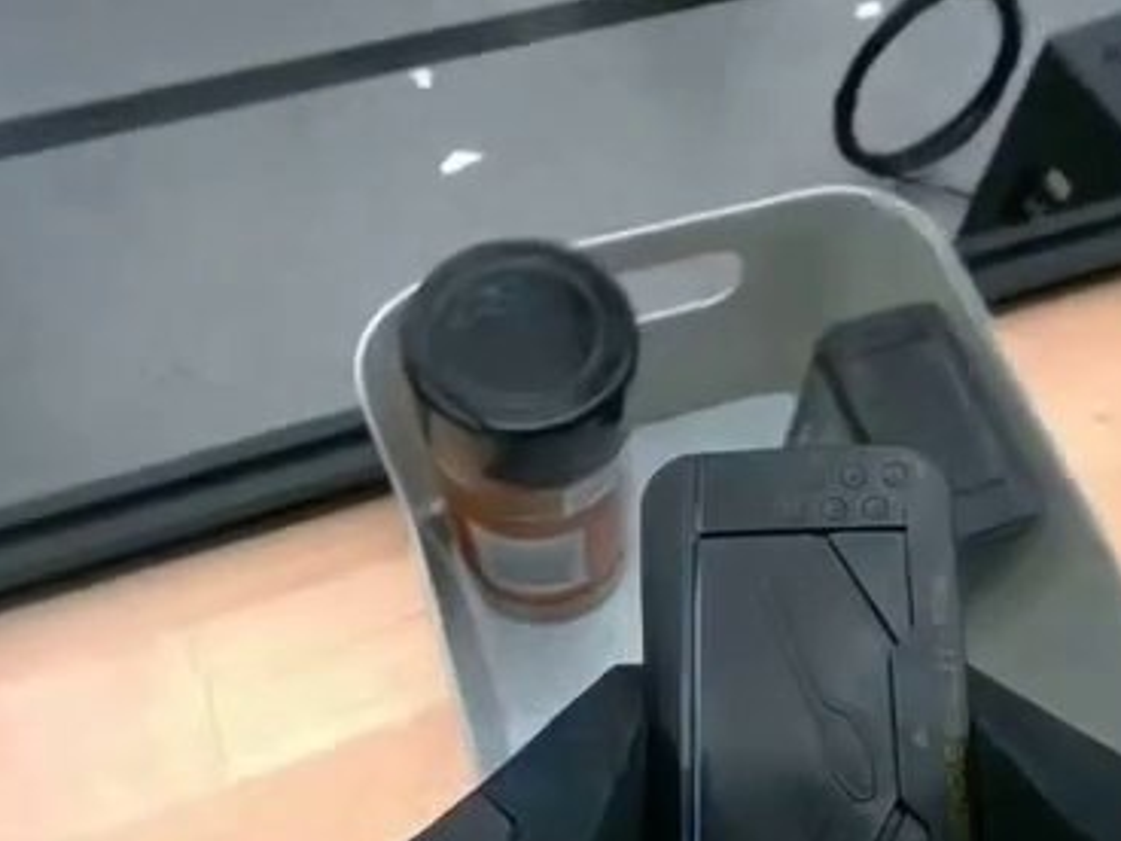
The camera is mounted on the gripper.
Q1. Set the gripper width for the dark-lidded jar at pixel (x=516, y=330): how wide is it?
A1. 3.8cm

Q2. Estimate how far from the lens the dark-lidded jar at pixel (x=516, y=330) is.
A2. 18.0cm

